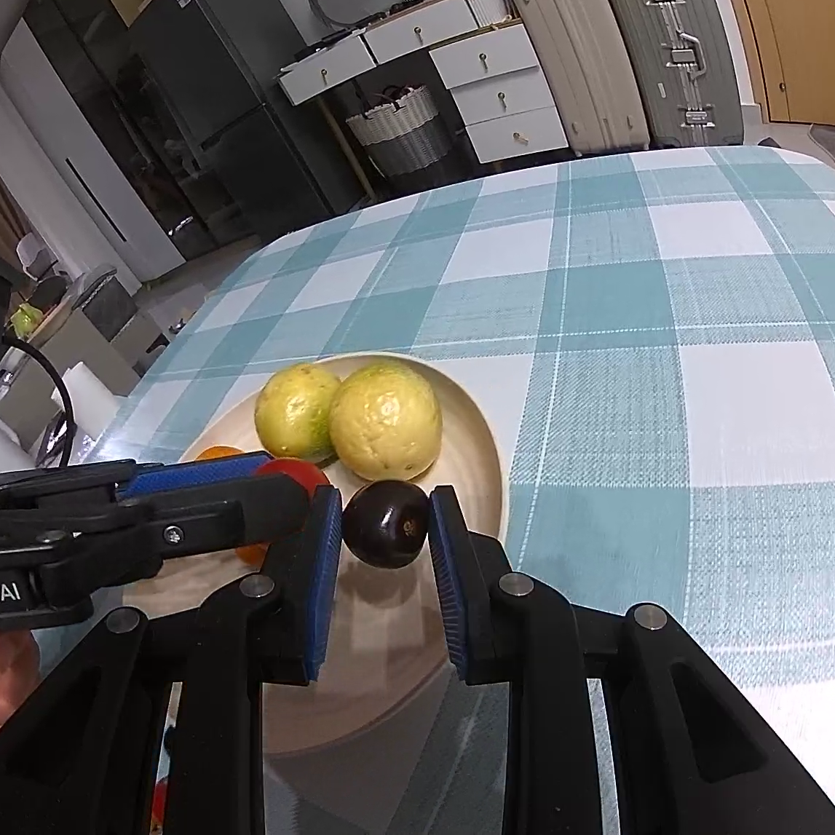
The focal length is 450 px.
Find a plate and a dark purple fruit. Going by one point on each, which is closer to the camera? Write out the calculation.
Plate: at (388, 646), depth ≈ 14.3 cm
Dark purple fruit: at (384, 520), depth ≈ 11.3 cm
Comparison: 11.3 < 14.3
Closer to the camera: dark purple fruit
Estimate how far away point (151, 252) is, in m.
2.77
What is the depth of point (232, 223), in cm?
236.0
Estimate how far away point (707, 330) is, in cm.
17.3
